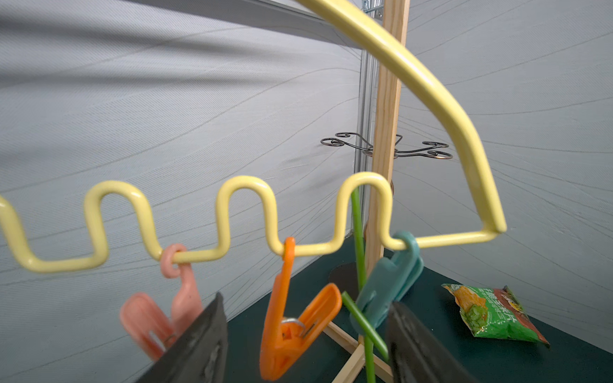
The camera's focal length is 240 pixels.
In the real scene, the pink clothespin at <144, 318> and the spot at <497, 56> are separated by 26 inches, point to point.
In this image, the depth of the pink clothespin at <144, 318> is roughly 4 inches.
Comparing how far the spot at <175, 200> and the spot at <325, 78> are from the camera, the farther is the spot at <325, 78>.
